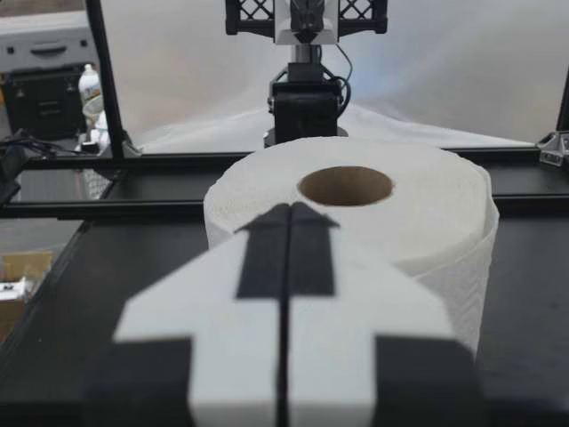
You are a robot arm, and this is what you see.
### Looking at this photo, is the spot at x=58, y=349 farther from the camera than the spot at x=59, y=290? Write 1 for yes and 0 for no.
0

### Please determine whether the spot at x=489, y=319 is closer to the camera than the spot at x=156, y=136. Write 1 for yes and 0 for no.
1

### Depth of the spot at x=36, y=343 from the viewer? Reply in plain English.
57.8 centimeters or so.

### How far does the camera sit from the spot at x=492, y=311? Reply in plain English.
60.3 centimeters or so.

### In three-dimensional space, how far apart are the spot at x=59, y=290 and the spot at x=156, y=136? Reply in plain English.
Straight line: 48.6 centimeters.

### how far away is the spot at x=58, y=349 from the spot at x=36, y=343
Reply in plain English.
About 2.7 centimeters apart.

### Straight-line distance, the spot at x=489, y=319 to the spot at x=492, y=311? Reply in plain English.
approx 1.6 centimeters

